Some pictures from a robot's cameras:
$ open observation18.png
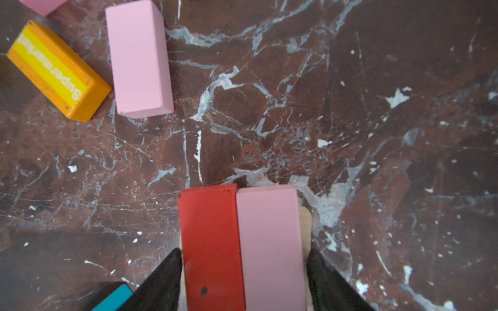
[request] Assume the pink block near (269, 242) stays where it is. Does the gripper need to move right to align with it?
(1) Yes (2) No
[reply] (1)
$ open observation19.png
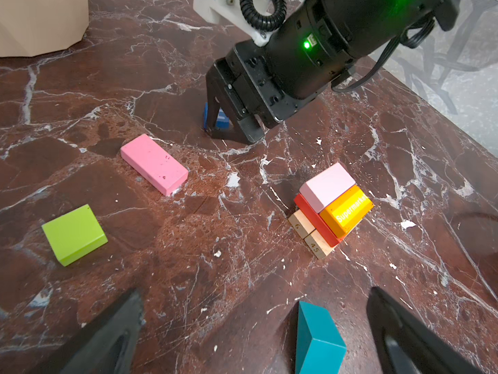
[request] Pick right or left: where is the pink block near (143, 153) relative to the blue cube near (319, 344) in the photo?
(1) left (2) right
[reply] (1)
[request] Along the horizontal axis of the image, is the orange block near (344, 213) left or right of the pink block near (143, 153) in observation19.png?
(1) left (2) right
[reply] (2)
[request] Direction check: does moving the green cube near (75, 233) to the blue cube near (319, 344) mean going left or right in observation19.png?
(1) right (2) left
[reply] (1)
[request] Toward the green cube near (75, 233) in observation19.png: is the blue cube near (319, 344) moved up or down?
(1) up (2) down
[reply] (1)
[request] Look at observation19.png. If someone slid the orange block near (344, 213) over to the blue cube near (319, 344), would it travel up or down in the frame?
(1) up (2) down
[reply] (2)
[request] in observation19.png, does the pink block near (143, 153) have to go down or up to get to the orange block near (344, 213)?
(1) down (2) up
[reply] (1)
